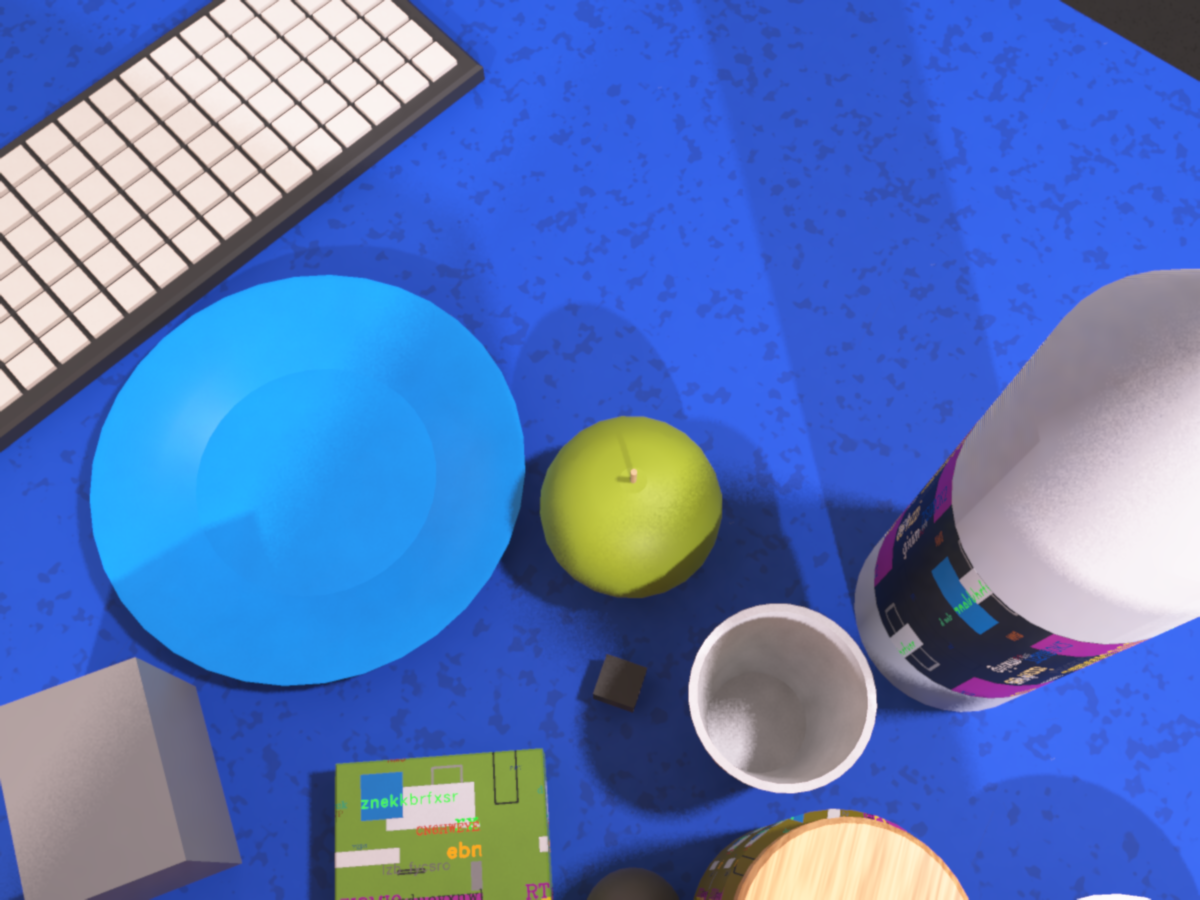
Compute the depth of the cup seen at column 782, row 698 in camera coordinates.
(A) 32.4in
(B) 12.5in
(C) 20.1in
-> C
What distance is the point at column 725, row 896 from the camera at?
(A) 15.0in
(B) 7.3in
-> A
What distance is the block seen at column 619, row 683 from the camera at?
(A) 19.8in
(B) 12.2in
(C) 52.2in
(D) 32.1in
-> A
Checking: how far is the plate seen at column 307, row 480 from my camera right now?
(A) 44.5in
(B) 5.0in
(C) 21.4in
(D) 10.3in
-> C
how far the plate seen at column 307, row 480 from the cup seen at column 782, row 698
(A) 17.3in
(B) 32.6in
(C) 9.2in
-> C
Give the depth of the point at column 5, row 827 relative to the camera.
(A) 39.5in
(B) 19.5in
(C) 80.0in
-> B
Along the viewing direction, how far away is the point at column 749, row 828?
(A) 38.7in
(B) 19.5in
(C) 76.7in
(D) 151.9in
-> B
